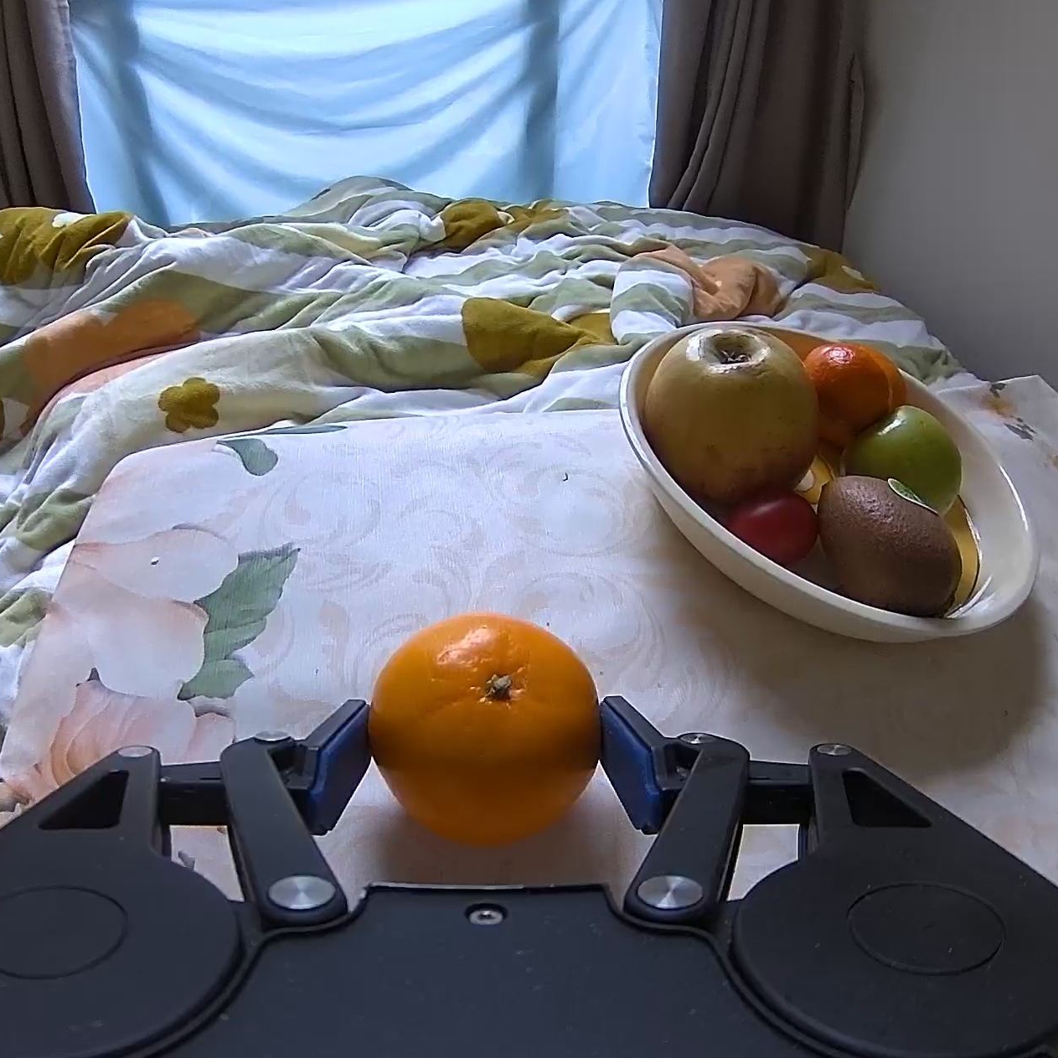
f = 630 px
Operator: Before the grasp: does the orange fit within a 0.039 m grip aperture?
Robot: no
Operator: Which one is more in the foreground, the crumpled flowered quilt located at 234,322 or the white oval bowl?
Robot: the white oval bowl
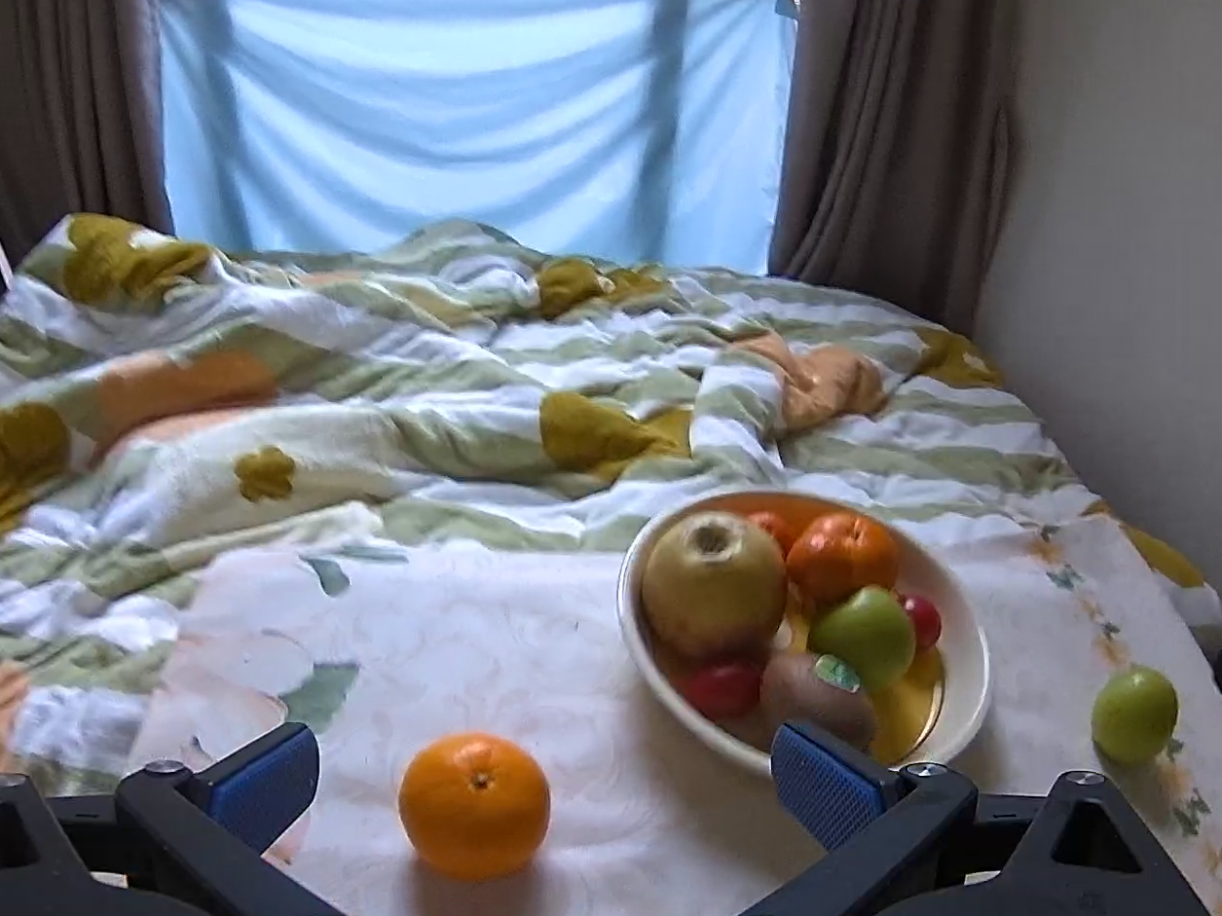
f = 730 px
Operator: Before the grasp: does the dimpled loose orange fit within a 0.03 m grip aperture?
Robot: no
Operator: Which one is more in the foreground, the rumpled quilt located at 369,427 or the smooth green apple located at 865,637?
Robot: the smooth green apple
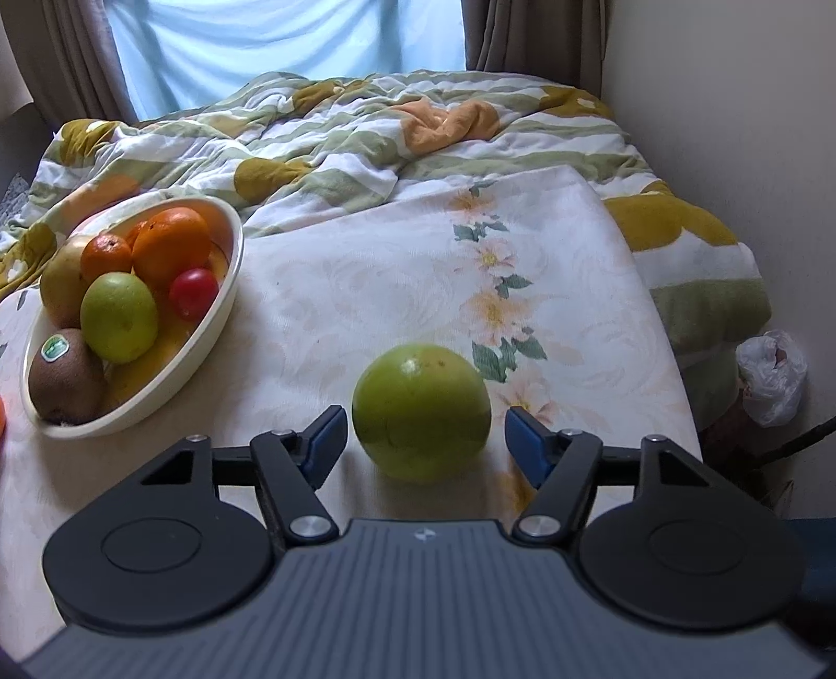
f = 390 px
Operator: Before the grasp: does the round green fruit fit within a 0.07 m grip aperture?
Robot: yes
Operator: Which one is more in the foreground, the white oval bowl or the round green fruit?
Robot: the round green fruit
